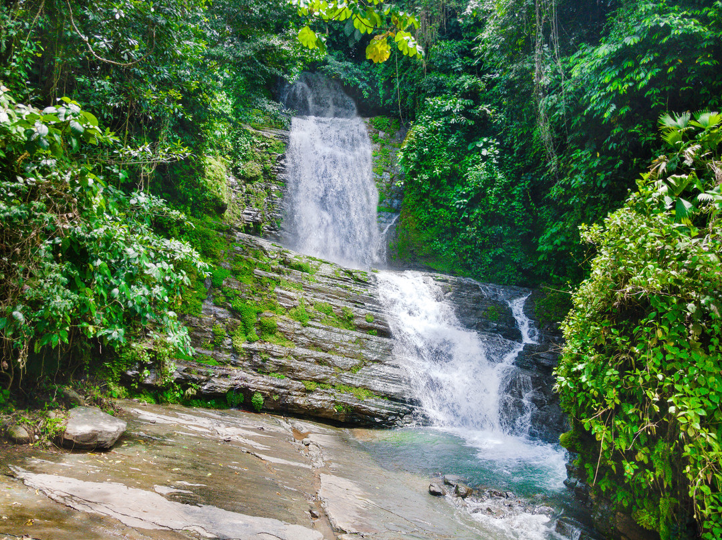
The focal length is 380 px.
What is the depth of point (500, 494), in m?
5.305
